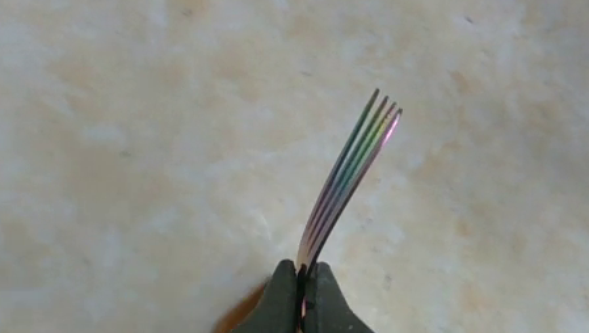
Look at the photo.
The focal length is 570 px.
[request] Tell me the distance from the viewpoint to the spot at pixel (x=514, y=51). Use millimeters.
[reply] 459 mm or so.
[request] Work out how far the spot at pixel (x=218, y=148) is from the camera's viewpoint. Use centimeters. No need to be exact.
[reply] Approximately 34 cm.
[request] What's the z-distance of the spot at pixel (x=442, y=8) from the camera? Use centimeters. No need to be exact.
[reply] Somewhere near 44 cm.
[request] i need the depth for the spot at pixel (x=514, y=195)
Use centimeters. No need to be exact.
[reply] Somewhere near 42 cm.
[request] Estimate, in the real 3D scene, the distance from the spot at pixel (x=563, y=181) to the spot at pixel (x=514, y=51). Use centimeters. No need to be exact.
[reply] Somewhere around 11 cm.
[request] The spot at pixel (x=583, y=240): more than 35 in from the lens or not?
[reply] nope
